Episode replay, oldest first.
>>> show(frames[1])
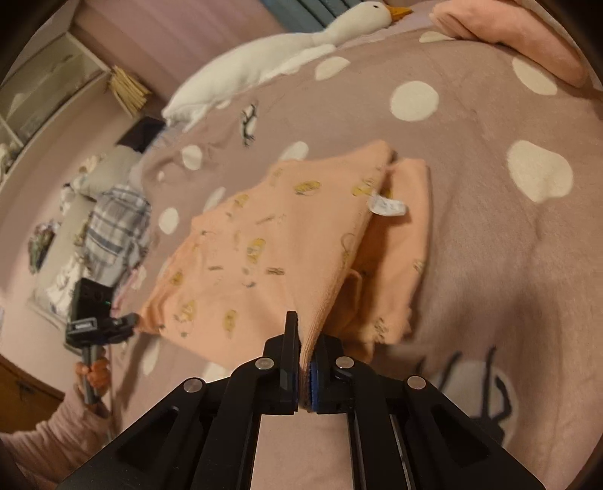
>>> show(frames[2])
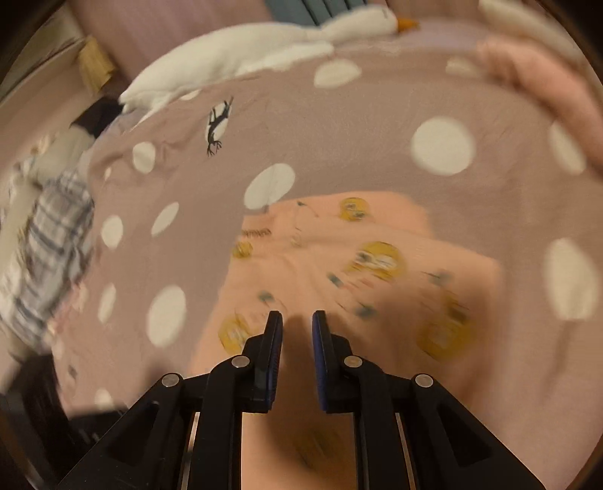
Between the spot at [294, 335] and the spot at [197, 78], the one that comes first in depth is the spot at [294, 335].
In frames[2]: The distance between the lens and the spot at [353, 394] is 0.067 metres.
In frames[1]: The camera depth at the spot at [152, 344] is 0.290 metres.
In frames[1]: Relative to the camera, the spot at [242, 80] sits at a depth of 0.460 metres.
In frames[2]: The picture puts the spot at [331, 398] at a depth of 0.066 metres.
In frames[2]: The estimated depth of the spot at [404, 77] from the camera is 0.201 metres.
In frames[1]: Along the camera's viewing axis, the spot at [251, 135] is 0.406 metres out.
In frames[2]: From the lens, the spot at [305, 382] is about 0.110 metres away.
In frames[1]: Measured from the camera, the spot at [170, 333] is 0.251 metres away.
